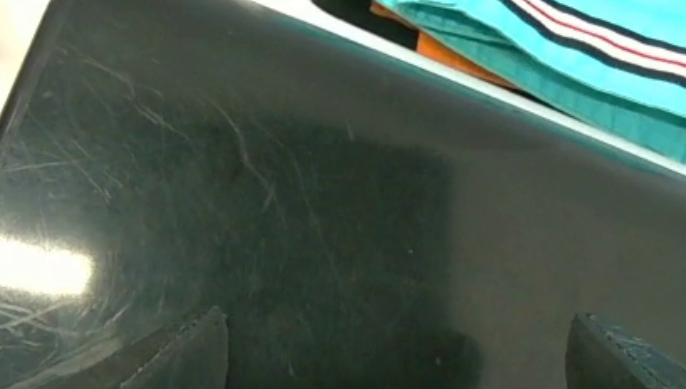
> Could you work out the distance between point (265, 143) and point (269, 327)? (Unit: cm) Format: JSON
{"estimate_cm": 4.1}
> How much distance lies between point (262, 357) and point (10, 76), point to point? (Unit: cm) Format: JSON
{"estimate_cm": 24.0}
> Is point (10, 76) out past 80 cm from the camera? Format: JSON
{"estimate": false}
> Camera distance of point (265, 143)? (Unit: cm) Format: JSON
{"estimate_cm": 16.7}
> distance point (430, 170) and point (324, 207)
(Unit: cm) Format: JSON
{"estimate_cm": 2.8}
